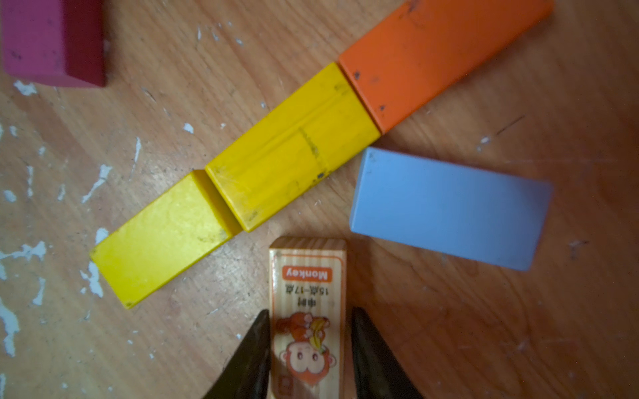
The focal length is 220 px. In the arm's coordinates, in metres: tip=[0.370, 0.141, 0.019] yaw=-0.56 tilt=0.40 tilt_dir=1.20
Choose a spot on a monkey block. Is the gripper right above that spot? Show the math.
Monkey block: pixel (307, 261)
Spot straight below the gripper: (314, 321)
Gap right in the picture ≈ -0.002 m
Gap up in the picture ≈ 0.029 m
Picture right, in the arm's axes = (cos(yaw), sin(yaw)) = (cos(-0.56), sin(-0.56)) = (0.847, -0.531)
Picture up, in the arm's axes = (-sin(yaw), cos(yaw)) = (0.531, 0.847)
Move = gap right × picture right + gap up × picture up = -0.002 × (0.847, -0.531) + 0.029 × (0.531, 0.847) = (0.014, 0.026) m
Goal = tip + move = (0.370, 0.141) + (0.014, 0.026) = (0.384, 0.167) m
Distance to move = √(0.014² + 0.026²) = 0.030 m
Lined up (within 0.02 m)? 0.030 ≥ 0.02, so no
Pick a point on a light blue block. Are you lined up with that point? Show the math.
Light blue block: pixel (453, 209)
Spot straight below the gripper: (314, 321)
Gap right in the picture ≈ 0.048 m
Gap up in the picture ≈ 0.048 m
Picture right, in the arm's axes = (cos(yaw), sin(yaw)) = (cos(-0.56), sin(-0.56)) = (0.847, -0.531)
Picture up, in the arm's axes = (-sin(yaw), cos(yaw)) = (0.531, 0.847)
Move = gap right × picture right + gap up × picture up = 0.048 × (0.847, -0.531) + 0.048 × (0.531, 0.847) = (0.066, 0.015) m
Goal = tip + move = (0.370, 0.141) + (0.066, 0.015) = (0.436, 0.156) m
Distance to move = √(0.066² + 0.015²) = 0.068 m
Lined up (within 0.02 m)? 0.068 ≥ 0.02, so no
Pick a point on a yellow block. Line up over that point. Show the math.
Yellow block: pixel (320, 128)
Spot straight below the gripper: (314, 321)
Gap right in the picture ≈ 0.003 m
Gap up in the picture ≈ 0.074 m
Picture right, in the arm's axes = (cos(yaw), sin(yaw)) = (cos(-0.56), sin(-0.56)) = (0.847, -0.531)
Picture up, in the arm's axes = (-sin(yaw), cos(yaw)) = (0.531, 0.847)
Move = gap right × picture right + gap up × picture up = 0.003 × (0.847, -0.531) + 0.074 × (0.531, 0.847) = (0.042, 0.061) m
Goal = tip + move = (0.370, 0.141) + (0.042, 0.061) = (0.412, 0.202) m
Distance to move = √(0.042² + 0.061²) = 0.074 m
Lined up before the move (within 0.02 m)? 0.074 ≥ 0.02, so no
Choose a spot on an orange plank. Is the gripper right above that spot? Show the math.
Orange plank: pixel (433, 40)
Spot straight below the gripper: (314, 321)
Gap right in the picture ≈ 0.039 m
Gap up in the picture ≈ 0.099 m
Picture right, in the arm's axes = (cos(yaw), sin(yaw)) = (cos(-0.56), sin(-0.56)) = (0.847, -0.531)
Picture up, in the arm's axes = (-sin(yaw), cos(yaw)) = (0.531, 0.847)
Move = gap right × picture right + gap up × picture up = 0.039 × (0.847, -0.531) + 0.099 × (0.531, 0.847) = (0.086, 0.063) m
Goal = tip + move = (0.370, 0.141) + (0.086, 0.063) = (0.456, 0.204) m
Distance to move = √(0.086² + 0.063²) = 0.107 m
Lined up (within 0.02 m)? 0.107 ≥ 0.02, so no
